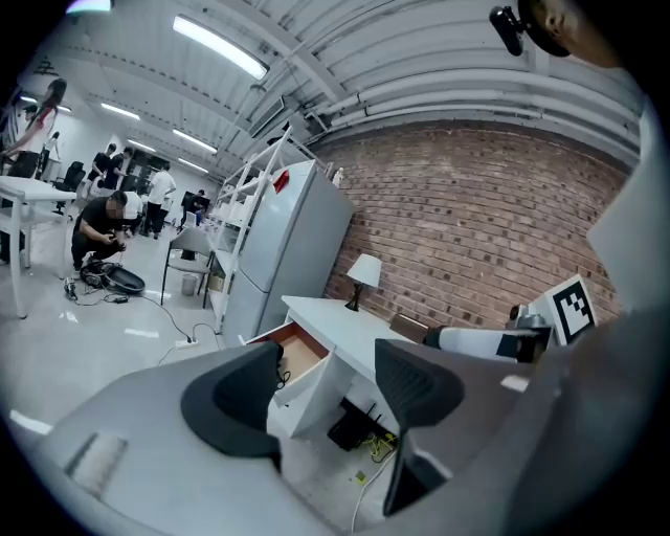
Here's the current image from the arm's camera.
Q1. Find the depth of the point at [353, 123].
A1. 140.5 centimetres

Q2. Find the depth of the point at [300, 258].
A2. 100.4 centimetres

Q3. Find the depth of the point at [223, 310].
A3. 120.1 centimetres

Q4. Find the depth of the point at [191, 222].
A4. 361.4 centimetres

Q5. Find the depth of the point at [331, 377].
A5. 64.9 centimetres

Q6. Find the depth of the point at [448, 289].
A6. 81.8 centimetres

